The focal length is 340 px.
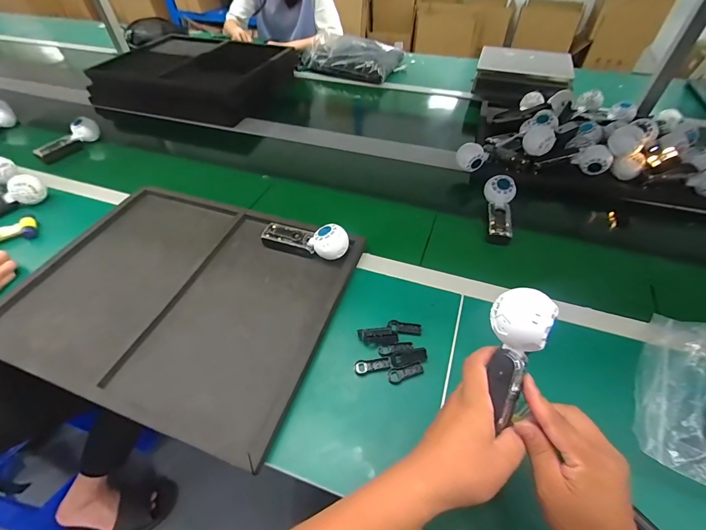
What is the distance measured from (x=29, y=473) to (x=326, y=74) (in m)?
1.722

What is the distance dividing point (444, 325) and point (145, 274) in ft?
1.829

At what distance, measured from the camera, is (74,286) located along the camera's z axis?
629 millimetres

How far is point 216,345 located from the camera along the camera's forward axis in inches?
21.79

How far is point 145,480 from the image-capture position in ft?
3.363

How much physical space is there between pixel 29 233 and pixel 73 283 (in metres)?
0.228

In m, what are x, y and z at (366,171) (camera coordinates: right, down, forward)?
(0.041, -0.284, 1.037)

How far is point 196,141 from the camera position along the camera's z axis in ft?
3.997

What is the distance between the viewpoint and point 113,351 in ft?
1.754

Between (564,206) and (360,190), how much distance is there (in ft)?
1.892

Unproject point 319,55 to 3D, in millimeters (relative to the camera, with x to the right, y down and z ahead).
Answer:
(-129, -805, 1306)

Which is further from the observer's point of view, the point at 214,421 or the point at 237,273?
the point at 237,273

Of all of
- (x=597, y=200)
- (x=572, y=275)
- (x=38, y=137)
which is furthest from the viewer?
(x=38, y=137)

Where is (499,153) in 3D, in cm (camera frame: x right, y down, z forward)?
(35.2, -26.7, 81.5)

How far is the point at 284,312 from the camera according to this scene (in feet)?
1.905

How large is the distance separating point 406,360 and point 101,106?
53.10 inches

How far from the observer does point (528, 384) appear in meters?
0.351

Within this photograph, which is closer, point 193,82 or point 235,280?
point 235,280

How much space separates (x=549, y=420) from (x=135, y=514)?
1202mm

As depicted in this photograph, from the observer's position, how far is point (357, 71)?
1.244 metres

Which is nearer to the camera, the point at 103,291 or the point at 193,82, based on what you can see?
the point at 103,291

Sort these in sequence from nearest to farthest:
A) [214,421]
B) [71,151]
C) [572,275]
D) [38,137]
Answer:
[214,421] → [572,275] → [71,151] → [38,137]

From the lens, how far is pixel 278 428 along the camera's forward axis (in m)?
0.453
